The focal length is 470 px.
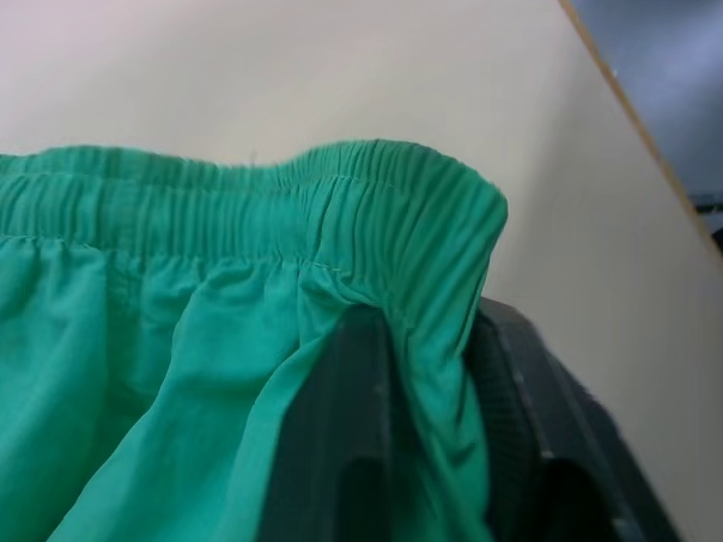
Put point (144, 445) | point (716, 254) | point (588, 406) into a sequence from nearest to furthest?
point (588, 406), point (144, 445), point (716, 254)

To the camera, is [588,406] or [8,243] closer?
[588,406]

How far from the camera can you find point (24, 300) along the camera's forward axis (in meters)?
0.105

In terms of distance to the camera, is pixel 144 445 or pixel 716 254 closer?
pixel 144 445

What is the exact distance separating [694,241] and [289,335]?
0.462 feet

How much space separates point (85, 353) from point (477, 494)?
8.2 centimetres

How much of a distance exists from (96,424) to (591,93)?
0.205 meters

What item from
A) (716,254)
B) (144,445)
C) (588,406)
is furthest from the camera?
(716,254)

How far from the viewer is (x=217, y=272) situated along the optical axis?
10.5 centimetres

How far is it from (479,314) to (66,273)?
0.090 m

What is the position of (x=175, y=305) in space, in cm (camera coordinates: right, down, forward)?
(-4.1, 0.8, 10.4)

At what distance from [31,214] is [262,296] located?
56 mm

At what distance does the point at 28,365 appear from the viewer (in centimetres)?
10.1

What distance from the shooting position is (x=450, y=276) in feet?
0.250

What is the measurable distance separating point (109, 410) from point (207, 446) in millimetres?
25

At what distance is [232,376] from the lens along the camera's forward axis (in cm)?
9.6

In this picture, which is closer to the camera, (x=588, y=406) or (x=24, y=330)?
(x=588, y=406)

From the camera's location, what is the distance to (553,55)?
204mm

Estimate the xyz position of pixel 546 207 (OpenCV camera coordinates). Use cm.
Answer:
(6.5, -2.2, 16.5)

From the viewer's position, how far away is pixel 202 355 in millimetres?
96

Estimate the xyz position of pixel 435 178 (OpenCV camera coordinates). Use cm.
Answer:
(1.3, -1.7, 8.5)

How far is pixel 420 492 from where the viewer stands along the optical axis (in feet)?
0.220

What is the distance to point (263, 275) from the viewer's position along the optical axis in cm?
10.5
